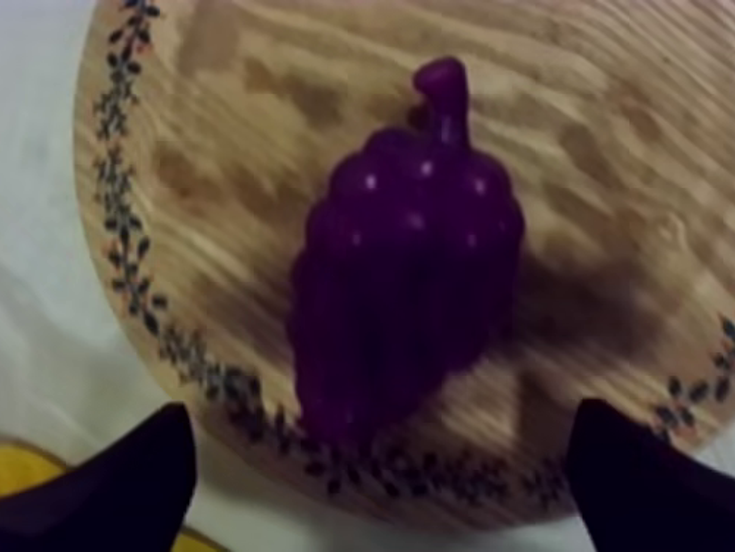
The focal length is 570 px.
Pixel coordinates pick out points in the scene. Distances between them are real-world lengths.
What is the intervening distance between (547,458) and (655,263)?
9.0 cm

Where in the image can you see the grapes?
(408, 279)

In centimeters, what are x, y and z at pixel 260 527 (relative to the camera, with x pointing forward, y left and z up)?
(26.3, 5.4, -12.7)

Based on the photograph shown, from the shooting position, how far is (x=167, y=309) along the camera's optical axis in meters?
0.247

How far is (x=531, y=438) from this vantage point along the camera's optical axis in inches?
8.61

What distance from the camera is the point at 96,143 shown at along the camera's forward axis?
24.4 centimetres

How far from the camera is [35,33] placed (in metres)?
0.251

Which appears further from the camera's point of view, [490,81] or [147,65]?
[147,65]

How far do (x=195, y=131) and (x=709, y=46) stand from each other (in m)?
0.215

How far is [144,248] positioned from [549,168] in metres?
0.177

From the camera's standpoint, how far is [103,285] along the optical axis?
253 millimetres

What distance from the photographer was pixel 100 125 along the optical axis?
0.242 metres

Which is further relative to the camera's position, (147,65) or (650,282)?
(147,65)

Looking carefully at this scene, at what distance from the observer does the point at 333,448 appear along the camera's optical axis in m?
0.234

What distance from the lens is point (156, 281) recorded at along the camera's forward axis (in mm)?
247

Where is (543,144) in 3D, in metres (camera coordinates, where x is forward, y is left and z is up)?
(0.201, -0.065, 0.049)

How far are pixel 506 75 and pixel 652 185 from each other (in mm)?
69
